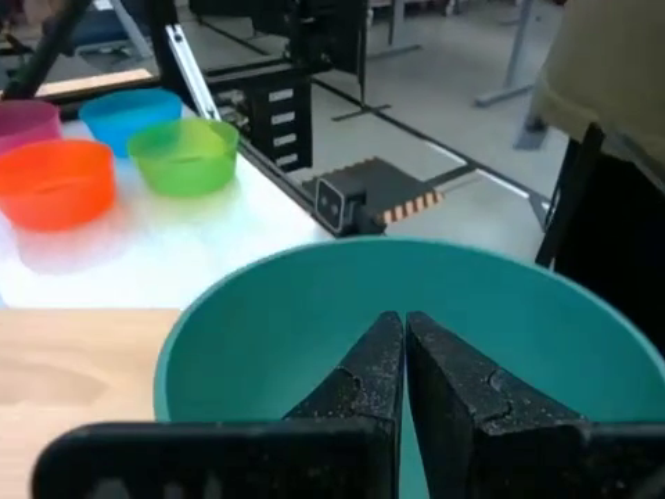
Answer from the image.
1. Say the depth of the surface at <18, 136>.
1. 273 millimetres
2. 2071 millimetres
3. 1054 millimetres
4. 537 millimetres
4. 537 millimetres
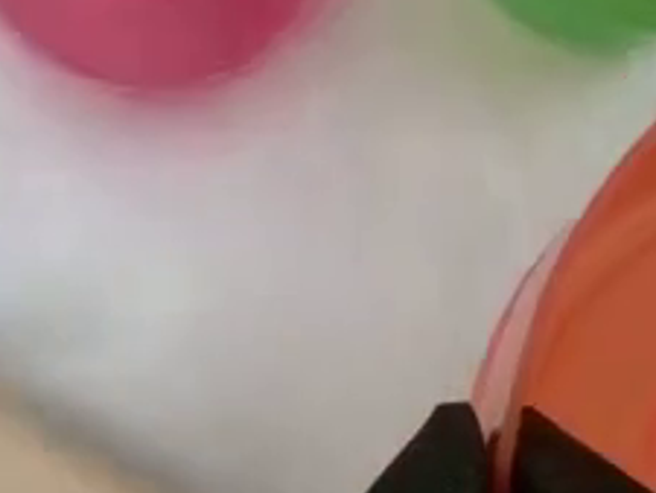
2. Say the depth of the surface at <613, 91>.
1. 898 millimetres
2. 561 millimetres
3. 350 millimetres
3. 350 millimetres
